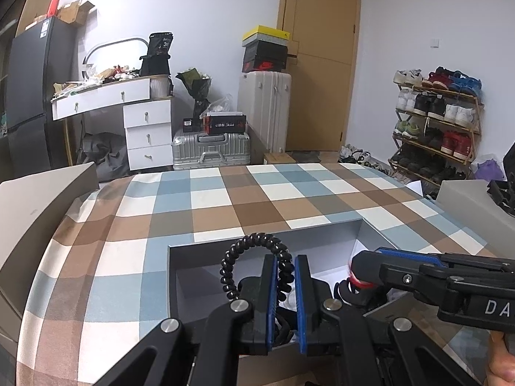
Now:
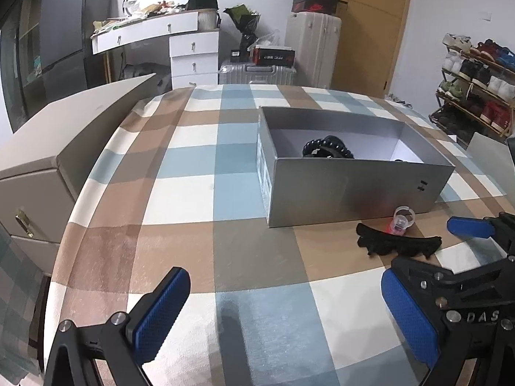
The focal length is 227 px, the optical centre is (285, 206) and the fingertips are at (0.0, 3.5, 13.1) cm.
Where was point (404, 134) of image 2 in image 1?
[361, 233]
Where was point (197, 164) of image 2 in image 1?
[122, 304]
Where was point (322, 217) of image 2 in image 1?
[265, 381]
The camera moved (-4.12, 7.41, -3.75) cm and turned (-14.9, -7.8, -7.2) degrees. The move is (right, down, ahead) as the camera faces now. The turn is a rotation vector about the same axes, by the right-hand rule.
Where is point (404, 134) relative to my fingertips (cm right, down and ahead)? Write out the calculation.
In image 1: (361, 233)
Lens distortion: too large to triangulate
Depth: about 24.7 cm
Right of the camera: about 14.9 cm
Down from the camera: about -9.0 cm
Offset = (right, down, depth) - fingertips = (14.9, -9.0, 24.7) - (0.0, 3.5, 13.1) = (14.9, -12.5, 11.6) cm
Between the fingers? no
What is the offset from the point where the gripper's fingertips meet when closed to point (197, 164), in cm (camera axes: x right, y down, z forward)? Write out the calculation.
In image 1: (122, 304)
Lens distortion: too large to triangulate
Depth: about 23.0 cm
Right of the camera: about -9.5 cm
Down from the camera: about -4.5 cm
Offset = (right, down, depth) - fingertips = (-9.5, -4.5, 23.0) - (0.0, 3.5, 13.1) = (-9.5, -8.0, 9.9) cm
Between the fingers? no
